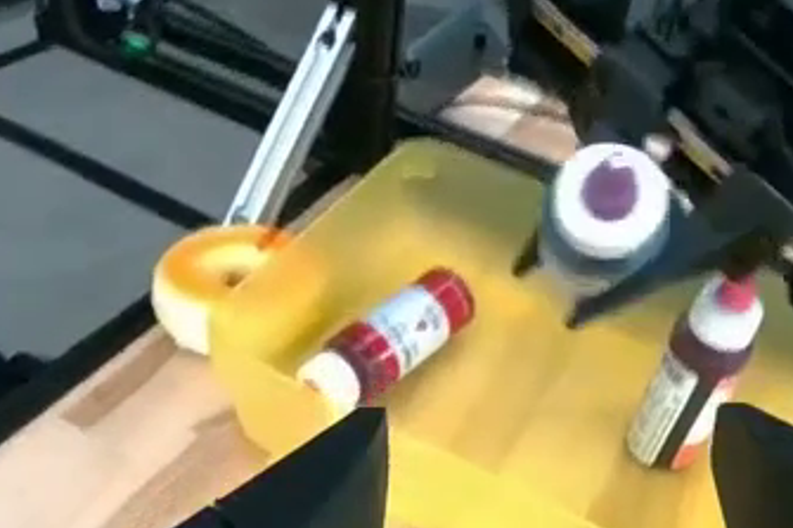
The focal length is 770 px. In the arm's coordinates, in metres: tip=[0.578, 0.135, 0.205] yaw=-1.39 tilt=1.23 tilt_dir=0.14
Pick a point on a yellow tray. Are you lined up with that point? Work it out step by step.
Yellow tray: pixel (524, 429)
Going straight down, the gripper lands: below the picture
Gap right in the picture ≈ 0.024 m
Gap up in the picture ≈ 0.179 m
Picture right, in the arm's axes = (cos(yaw), sin(yaw)) = (cos(-1.39), sin(-1.39)) = (0.180, -0.984)
Picture up, in the arm's axes = (-sin(yaw), cos(yaw)) = (0.984, 0.180)
Move = gap right * picture right + gap up * picture up = 0.024 * (0.180, -0.984) + 0.179 * (0.984, 0.180) = (0.180, 0.009) m
New position = tip + move = (0.578, 0.135) + (0.180, 0.009) = (0.758, 0.144) m
Distance to move = sqrt(0.180^2 + 0.009^2) = 0.180 m
Lined up (within 0.02 m)? 0.180 >= 0.02, so no
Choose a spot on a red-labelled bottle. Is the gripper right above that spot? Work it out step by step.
Red-labelled bottle: pixel (387, 339)
Going straight down, the gripper lands: below the picture
Gap right in the picture ≈ -0.044 m
Gap up in the picture ≈ 0.193 m
Picture right, in the arm's axes = (cos(yaw), sin(yaw)) = (cos(-1.39), sin(-1.39)) = (0.180, -0.984)
Picture up, in the arm's axes = (-sin(yaw), cos(yaw)) = (0.984, 0.180)
Move = gap right * picture right + gap up * picture up = -0.044 * (0.180, -0.984) + 0.193 * (0.984, 0.180) = (0.182, 0.078) m
New position = tip + move = (0.578, 0.135) + (0.182, 0.078) = (0.760, 0.213) m
Distance to move = sqrt(0.182^2 + 0.078^2) = 0.198 m
Lined up (within 0.02 m)? 0.198 >= 0.02, so no
